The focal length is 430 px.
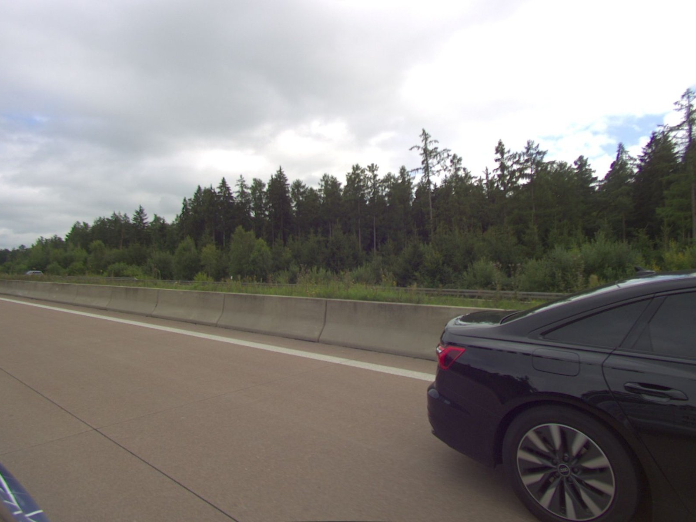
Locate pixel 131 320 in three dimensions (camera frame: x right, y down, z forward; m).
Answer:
(-6.16, 1.65, 12.28)

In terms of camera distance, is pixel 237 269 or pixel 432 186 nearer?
pixel 237 269

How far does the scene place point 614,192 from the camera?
79.3 meters

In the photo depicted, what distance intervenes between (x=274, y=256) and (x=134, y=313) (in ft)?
205

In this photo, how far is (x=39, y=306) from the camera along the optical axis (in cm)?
1770

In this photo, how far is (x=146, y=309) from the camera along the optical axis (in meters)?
13.2

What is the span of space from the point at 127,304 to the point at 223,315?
18.0 feet

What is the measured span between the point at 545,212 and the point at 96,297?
75.1m

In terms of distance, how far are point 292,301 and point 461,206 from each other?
218 ft

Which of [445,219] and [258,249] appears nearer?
[258,249]

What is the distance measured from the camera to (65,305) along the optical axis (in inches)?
702

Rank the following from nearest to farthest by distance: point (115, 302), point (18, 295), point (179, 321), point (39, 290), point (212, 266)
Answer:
1. point (179, 321)
2. point (115, 302)
3. point (39, 290)
4. point (18, 295)
5. point (212, 266)

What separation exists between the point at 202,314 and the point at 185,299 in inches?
43.4

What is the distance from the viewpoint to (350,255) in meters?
61.1

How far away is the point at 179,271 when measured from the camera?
255 feet

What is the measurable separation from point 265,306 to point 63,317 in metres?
7.74

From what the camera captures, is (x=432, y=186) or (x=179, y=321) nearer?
(x=179, y=321)

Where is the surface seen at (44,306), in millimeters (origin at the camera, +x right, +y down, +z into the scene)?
(-12127, 1771, 17228)

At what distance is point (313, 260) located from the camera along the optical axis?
59500mm

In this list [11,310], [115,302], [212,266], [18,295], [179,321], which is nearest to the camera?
[179,321]

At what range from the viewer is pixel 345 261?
198 ft

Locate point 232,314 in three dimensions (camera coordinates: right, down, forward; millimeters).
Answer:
(-2742, 1246, 10345)

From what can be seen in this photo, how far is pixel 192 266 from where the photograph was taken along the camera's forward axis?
76.2 m
